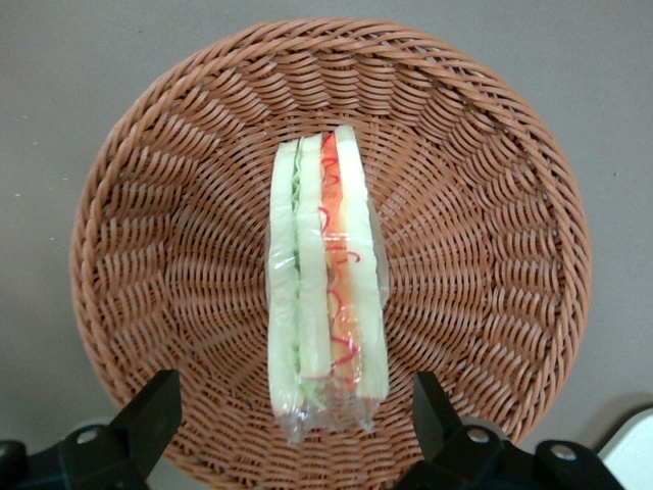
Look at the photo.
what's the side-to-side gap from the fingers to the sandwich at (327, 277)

That's 1.1 centimetres right.

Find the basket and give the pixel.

(480, 256)

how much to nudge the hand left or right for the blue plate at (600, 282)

This image doesn't seem to have a blue plate in it.

